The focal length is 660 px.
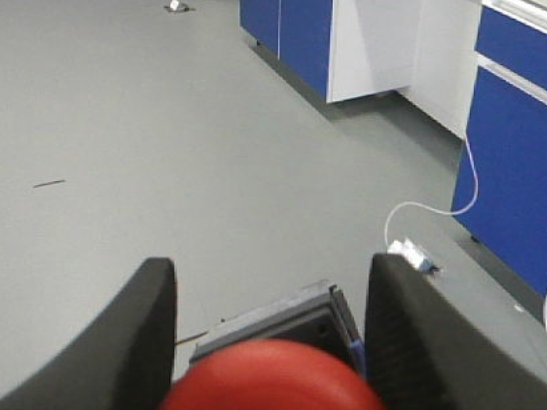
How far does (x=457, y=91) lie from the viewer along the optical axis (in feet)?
6.856

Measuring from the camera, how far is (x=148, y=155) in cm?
204.1

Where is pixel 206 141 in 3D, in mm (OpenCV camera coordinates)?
(-214, -204, 2115)

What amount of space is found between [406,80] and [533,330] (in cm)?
106.7

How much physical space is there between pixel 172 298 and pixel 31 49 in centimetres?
282.3

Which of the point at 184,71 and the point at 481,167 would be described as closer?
the point at 481,167

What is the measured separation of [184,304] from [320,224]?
1.458 feet

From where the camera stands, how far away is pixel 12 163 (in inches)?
78.52

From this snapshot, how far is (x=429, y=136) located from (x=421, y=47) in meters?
0.310

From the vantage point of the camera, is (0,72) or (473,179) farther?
(0,72)

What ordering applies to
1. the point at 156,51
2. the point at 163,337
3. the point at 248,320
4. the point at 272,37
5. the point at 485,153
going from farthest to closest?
the point at 156,51, the point at 272,37, the point at 485,153, the point at 248,320, the point at 163,337

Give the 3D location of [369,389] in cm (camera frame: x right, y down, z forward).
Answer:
(1.4, 2.8, 10.3)

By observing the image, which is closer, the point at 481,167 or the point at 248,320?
the point at 248,320

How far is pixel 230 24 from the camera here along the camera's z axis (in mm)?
2923

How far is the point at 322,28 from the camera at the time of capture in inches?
82.75

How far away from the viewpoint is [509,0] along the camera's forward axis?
1.282 m

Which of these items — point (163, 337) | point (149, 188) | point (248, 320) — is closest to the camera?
point (163, 337)

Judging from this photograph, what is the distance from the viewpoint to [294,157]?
2042 mm

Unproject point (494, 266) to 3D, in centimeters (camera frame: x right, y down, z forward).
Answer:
(54.8, 15.1, 166.6)

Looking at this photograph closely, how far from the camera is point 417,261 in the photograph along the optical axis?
1654 mm

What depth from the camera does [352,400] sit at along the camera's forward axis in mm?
96

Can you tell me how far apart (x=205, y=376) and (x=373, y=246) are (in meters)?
1.635

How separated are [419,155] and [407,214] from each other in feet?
1.031
